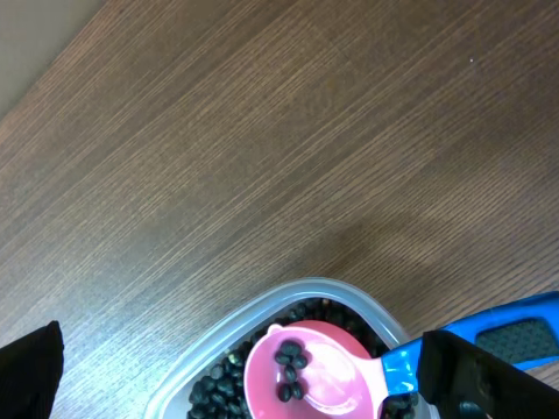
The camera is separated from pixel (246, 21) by 29.2 centimeters.
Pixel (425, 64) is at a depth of 26.2 centimeters.
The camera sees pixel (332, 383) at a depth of 20.5 centimeters.
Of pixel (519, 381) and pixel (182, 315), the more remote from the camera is pixel (182, 315).
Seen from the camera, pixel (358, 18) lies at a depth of 27.3 centimeters.
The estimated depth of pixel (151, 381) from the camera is 28.8 centimeters.
